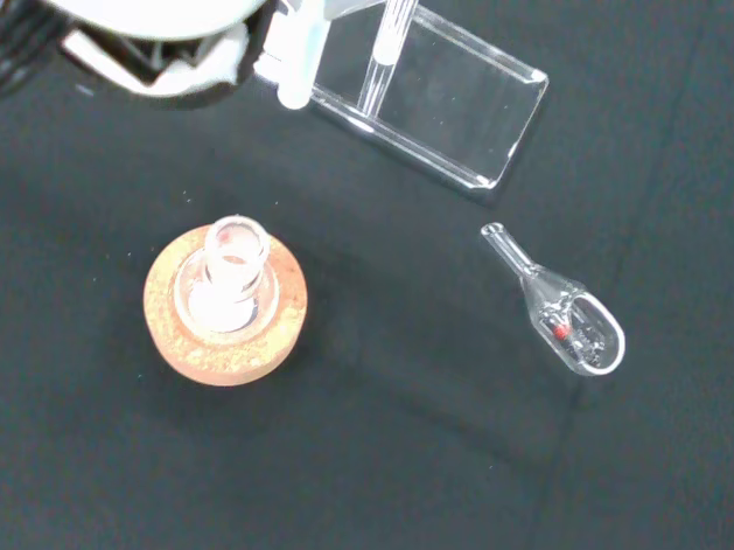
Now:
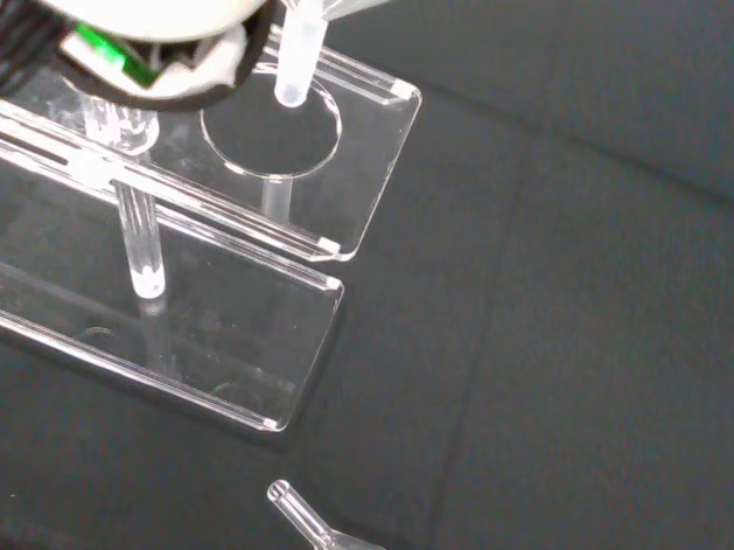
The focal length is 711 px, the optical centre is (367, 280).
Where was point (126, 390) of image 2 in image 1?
[365, 136]
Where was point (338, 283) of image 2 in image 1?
[543, 76]
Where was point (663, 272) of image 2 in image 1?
out of view
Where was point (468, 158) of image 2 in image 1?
out of view
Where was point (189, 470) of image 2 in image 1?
[416, 205]
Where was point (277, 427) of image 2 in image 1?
[487, 184]
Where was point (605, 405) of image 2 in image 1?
out of view
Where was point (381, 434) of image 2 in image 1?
[574, 205]
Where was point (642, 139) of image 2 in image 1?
out of view
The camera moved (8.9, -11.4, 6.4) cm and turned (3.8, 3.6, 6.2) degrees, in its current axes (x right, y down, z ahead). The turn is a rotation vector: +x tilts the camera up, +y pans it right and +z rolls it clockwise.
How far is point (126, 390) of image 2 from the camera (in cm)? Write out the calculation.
Same point in image 1: (365, 136)
Lens distortion: small
Corrected for the turn = (365, 136) rotated by (-3.8, -3.6, -6.2) degrees = (308, 188)
Shift in y = 188 - 390 = -202 px
Pixels from centre = 188 - 280 = -92 px
Depth = (focal length × move down - pixels from centre × move ahead) / shift = (711 × (-11.4) - (-92) × 6.4) / (-202) = (-8105.4 - (-588.8)) / (-202) = -7516.6 / (-202) = 37.2 cm
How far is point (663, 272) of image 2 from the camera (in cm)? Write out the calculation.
Same point in image 1: out of view, so can't triangulate
Estimated depth ≈ 47.8 cm
